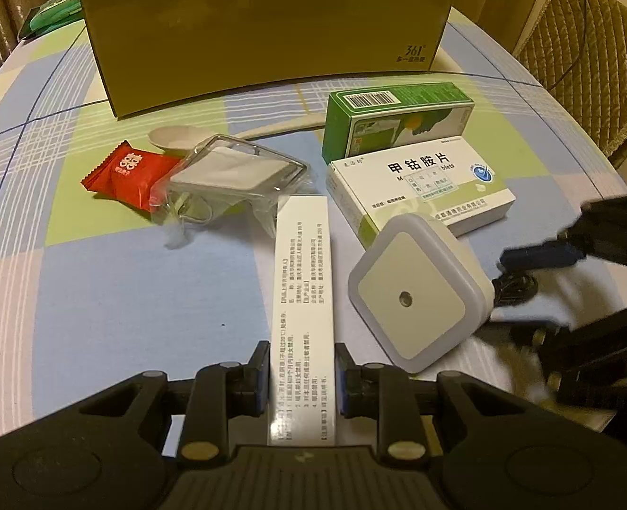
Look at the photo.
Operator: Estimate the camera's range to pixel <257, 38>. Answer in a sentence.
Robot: It's about 24.9 centimeters away.
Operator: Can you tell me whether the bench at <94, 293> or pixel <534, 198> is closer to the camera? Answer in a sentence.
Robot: The bench at <94, 293> sits closer.
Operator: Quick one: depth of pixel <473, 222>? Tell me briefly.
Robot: Roughly 21.8 centimeters from the viewpoint.
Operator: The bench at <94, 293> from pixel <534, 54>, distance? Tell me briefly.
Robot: Roughly 107.8 centimeters in a straight line.
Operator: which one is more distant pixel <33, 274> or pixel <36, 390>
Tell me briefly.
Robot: Farther: pixel <33, 274>
